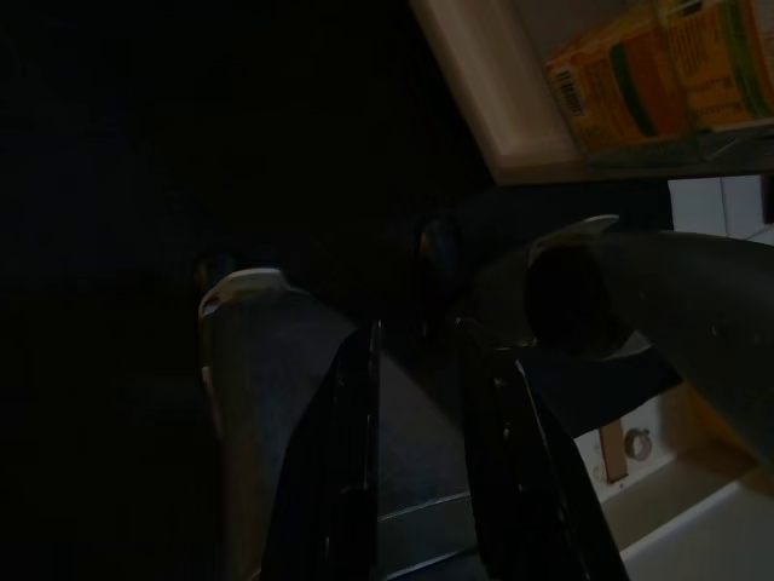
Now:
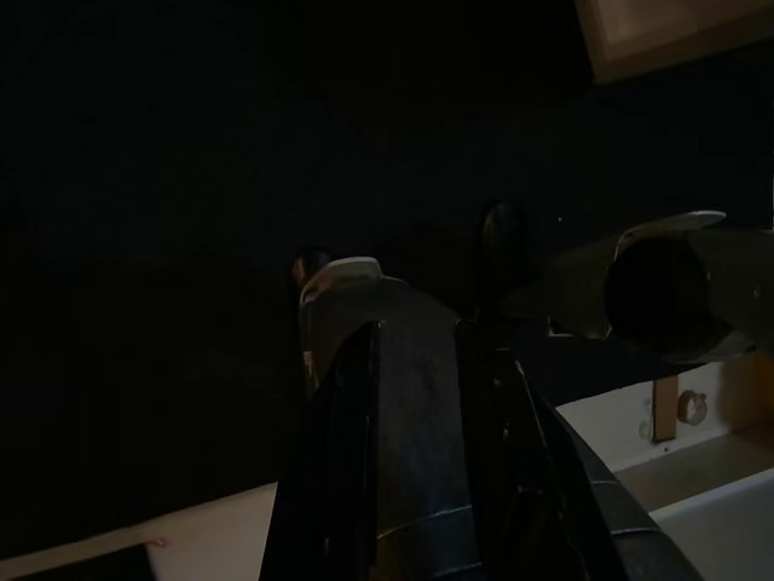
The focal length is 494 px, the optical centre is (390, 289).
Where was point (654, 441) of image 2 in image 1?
[609, 481]
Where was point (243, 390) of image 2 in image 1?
[212, 530]
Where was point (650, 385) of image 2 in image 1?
[596, 433]
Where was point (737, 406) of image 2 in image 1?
[678, 432]
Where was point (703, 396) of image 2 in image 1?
[646, 432]
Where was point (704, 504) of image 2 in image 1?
[658, 542]
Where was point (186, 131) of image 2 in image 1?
[113, 304]
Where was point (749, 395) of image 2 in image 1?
[687, 420]
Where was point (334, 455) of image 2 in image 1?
on the gripper
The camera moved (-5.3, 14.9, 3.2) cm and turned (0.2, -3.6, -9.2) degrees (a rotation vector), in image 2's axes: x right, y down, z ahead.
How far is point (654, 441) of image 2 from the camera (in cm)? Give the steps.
Same point in image 1: (609, 481)
Lens distortion: small
With the camera's turn undone = (609, 481) rotated by (-0.2, 3.6, 9.2) degrees = (612, 525)
Parallax in y = 525 - 441 = 84 px
Pixels from centre = 525 - 289 = 236 px
Depth = (focal length * move down - pixels from centre * move ahead) / parallax = (494 * 14.9 - 236 * 3.2) / 84 = (7360.6 - 755.2) / 84 = 6605.4 / 84 = 78.6 cm
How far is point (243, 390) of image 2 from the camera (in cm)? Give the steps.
Same point in image 1: (212, 530)
Lens distortion: small
With the camera's turn undone = (212, 530) rotated by (-0.2, 3.6, 9.2) degrees = (211, 498)
Parallax in y = 498 - 390 = 108 px
Pixels from centre = 498 - 289 = 209 px
Depth = (focal length * move down - pixels from centre * move ahead) / parallax = (494 * 14.9 - 209 * 3.2) / 108 = (7360.6 - 668.8) / 108 = 6691.8 / 108 = 62.0 cm
